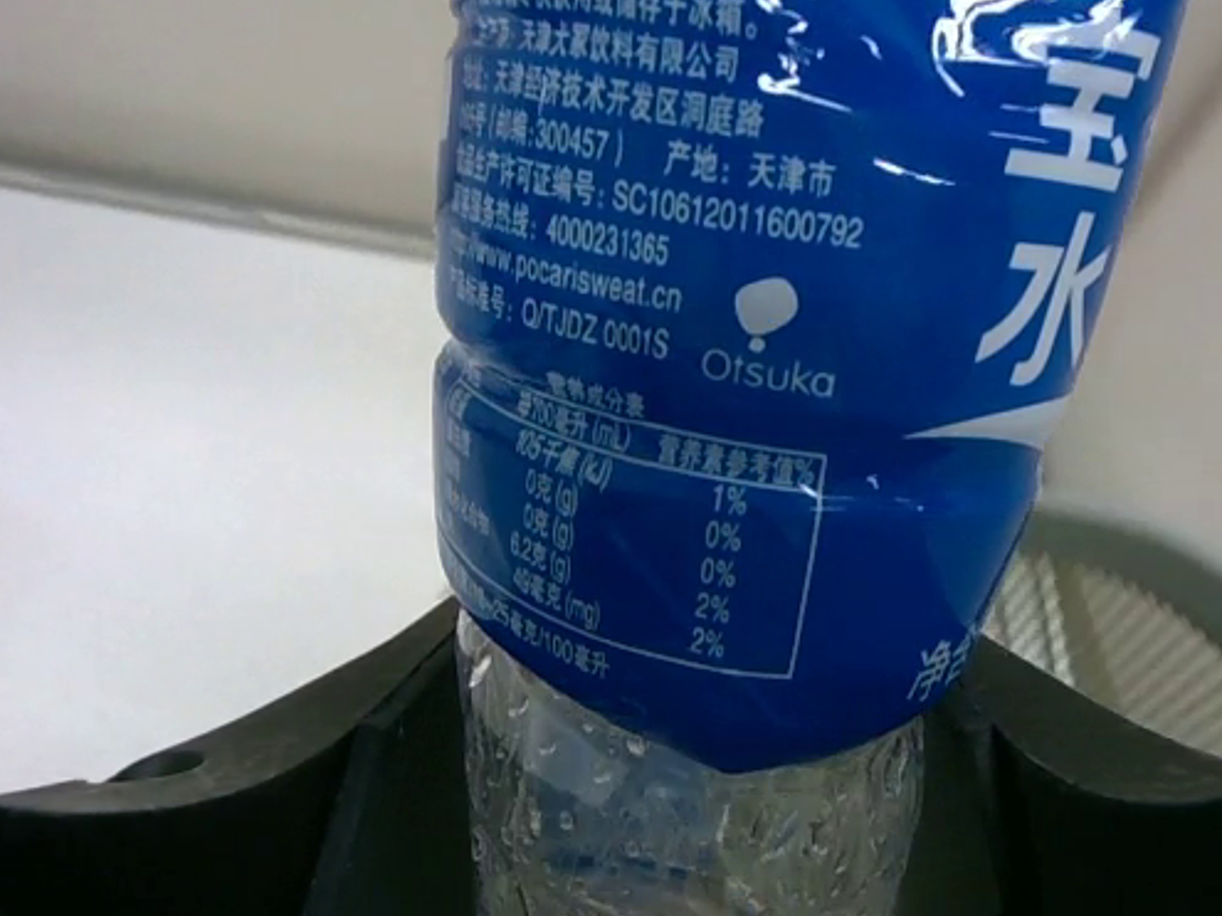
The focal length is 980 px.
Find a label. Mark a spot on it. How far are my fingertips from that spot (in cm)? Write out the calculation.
Where the fingertips would meet: at (698, 575), depth ≈ 14.9 cm
Label: at (803, 109), depth ≈ 7.0 cm
Ahead = object depth - fingertip depth = 7.0 - 14.9 = -7.9 cm
Right of the fingertips ≈ 1.0 cm
Down from the fingertips ≈ -4.4 cm
Total distance = √(ahead² + right² + down²) = √((-7.9)² + 1.0² + (-4.4)²) = 9.1 cm
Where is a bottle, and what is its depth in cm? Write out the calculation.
Position in the image: (665, 892)
Edges: (475, 827), (914, 827)
Size in the image = 914 - 475 = 439 px
Physical size ≈ 4.6 cm
Distance = focal length × physical size / size in the image = 980 × 4.6 / 439 = 10.3 cm
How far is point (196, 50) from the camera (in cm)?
69.6
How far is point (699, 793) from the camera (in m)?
0.093
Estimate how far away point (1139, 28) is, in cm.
7.3
